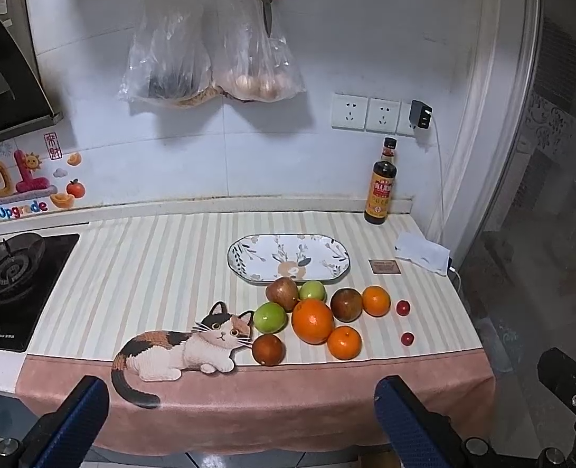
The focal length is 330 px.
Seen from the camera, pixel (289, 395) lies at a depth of 48.4 centimetres.
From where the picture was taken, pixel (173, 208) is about 85.5 centimetres away.
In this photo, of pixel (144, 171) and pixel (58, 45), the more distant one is pixel (144, 171).
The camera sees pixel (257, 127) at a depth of 75.7 centimetres.
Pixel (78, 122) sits 65.7 centimetres from the camera.
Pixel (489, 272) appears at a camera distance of 75.3 centimetres.
